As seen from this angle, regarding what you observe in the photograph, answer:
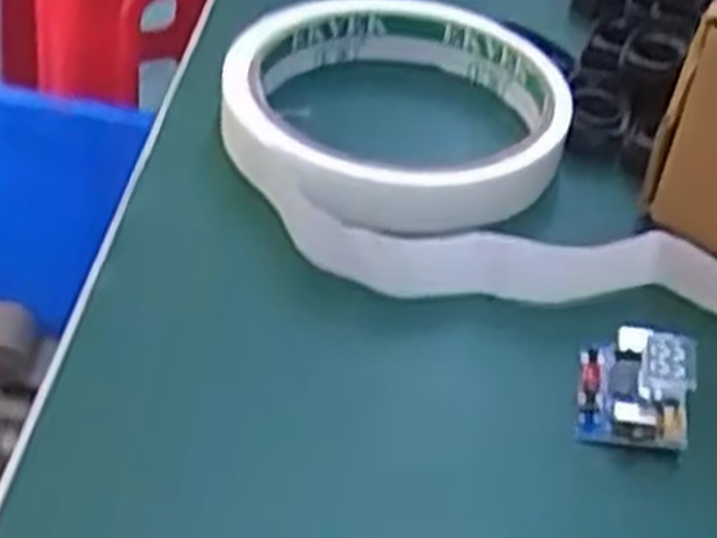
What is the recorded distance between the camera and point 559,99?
0.991 feet

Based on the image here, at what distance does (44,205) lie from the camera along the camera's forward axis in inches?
37.50

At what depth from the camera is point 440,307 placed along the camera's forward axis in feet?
0.870

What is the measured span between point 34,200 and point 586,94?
714 mm

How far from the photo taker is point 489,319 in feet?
0.863

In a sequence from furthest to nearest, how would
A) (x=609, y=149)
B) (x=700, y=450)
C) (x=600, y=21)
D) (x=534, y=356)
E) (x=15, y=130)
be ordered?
(x=15, y=130)
(x=600, y=21)
(x=609, y=149)
(x=534, y=356)
(x=700, y=450)

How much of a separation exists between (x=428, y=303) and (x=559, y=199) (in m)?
0.056

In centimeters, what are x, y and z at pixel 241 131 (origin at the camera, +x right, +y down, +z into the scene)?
(-2.9, -3.4, 28.0)

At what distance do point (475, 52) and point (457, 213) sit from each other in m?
0.075

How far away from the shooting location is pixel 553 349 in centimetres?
26.1

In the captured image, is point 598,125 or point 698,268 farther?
point 598,125

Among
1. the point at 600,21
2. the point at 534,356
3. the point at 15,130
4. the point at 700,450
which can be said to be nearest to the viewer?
the point at 700,450

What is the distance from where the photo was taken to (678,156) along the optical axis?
0.283m

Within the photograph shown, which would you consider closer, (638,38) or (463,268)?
(463,268)

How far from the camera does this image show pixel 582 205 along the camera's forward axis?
30.5cm

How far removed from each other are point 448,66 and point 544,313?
0.353 ft

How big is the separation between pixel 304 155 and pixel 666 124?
0.088 meters

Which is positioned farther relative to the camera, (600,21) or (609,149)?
(600,21)

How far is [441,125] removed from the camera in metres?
0.334

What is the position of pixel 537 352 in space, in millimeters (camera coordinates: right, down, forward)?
(40, 19, 260)

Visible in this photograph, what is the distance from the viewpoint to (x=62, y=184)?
3.104 ft

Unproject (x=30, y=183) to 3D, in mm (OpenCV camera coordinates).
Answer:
(-277, -72, 952)
